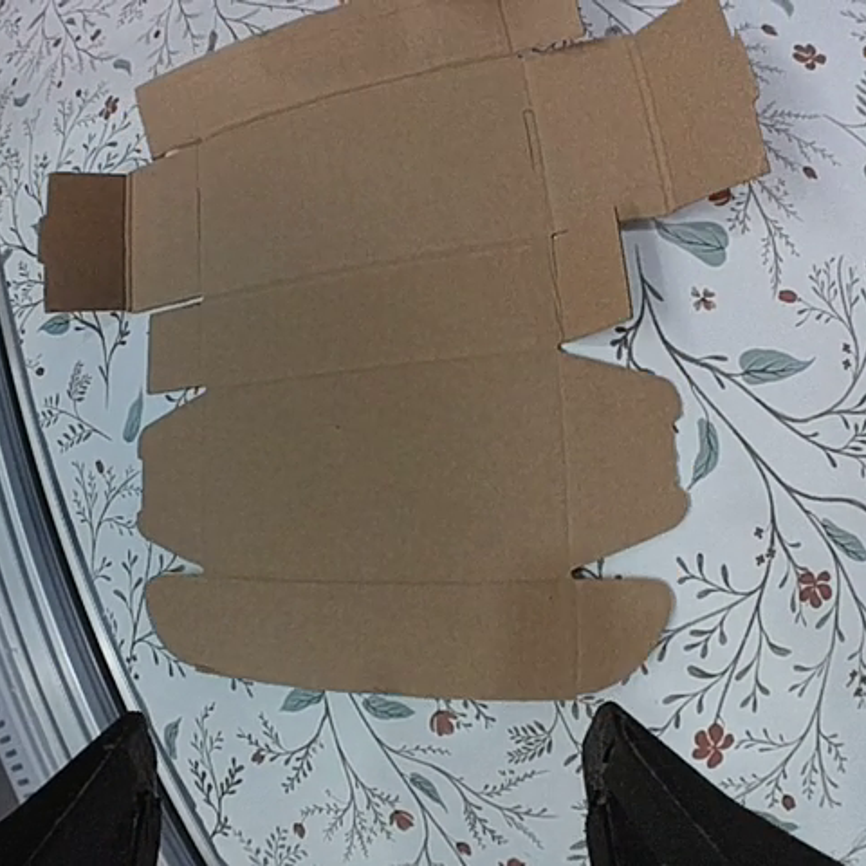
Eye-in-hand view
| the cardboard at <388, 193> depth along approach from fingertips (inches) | 9.3 |
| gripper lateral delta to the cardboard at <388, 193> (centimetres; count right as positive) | 1.3 |
